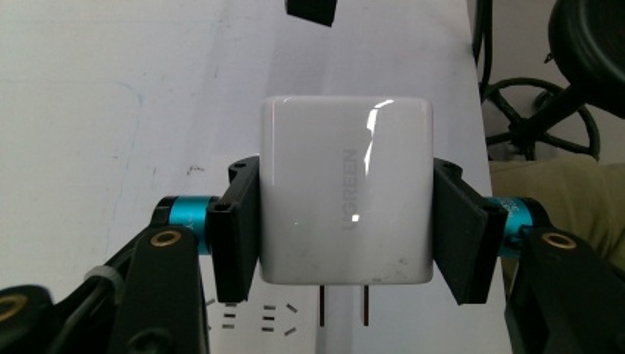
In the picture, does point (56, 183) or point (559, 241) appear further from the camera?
point (56, 183)

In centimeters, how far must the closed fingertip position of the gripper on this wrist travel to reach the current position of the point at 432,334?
16.4

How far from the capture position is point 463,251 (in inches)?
3.21

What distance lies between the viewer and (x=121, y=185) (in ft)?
0.875

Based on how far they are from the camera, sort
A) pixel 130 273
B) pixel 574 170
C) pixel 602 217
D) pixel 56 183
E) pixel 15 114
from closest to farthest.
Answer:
pixel 130 273
pixel 56 183
pixel 15 114
pixel 602 217
pixel 574 170

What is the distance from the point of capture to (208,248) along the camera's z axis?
0.275 feet

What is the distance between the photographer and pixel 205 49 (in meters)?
0.313

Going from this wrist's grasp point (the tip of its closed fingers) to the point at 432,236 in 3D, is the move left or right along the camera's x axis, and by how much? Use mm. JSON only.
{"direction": "right", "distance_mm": 27}

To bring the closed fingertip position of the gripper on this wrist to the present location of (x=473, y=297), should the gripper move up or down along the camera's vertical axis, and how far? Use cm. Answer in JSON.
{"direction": "down", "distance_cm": 2.4}

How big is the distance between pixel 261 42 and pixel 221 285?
0.281m

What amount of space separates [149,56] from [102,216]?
0.161m

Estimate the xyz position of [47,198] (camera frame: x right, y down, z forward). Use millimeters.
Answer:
(-221, 19, 266)

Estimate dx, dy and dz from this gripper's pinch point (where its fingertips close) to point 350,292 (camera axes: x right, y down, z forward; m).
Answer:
(0.017, 0.077, 0.117)

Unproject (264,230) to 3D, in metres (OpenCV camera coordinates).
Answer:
(-0.014, 0.017, 0.098)

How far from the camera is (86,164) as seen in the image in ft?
0.902

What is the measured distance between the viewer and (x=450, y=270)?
0.088 meters

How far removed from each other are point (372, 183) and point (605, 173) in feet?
1.450

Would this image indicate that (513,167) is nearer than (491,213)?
No

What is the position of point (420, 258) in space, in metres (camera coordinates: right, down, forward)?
(0.033, 0.025, 0.096)

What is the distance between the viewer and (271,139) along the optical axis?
96mm

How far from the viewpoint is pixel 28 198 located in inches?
10.48

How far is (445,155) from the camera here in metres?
0.263

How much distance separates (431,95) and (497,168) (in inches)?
7.97

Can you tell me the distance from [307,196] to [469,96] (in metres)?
0.246

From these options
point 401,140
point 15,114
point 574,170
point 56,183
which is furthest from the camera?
point 574,170

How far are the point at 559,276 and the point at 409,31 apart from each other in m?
0.298

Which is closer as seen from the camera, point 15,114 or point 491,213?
point 491,213
